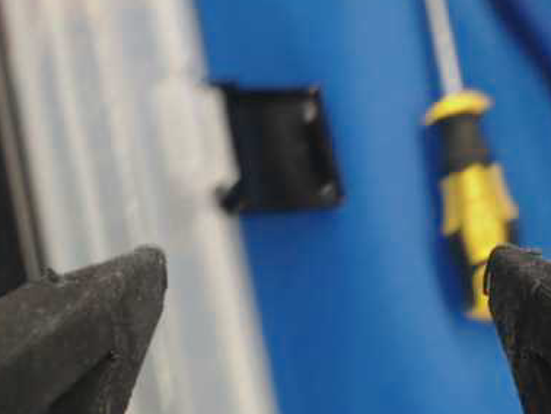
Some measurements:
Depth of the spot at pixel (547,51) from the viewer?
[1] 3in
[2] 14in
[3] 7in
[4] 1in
[2]
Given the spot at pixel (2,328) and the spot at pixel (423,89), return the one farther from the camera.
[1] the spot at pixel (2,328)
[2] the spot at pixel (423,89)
[2]
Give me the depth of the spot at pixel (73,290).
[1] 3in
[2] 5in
[2]
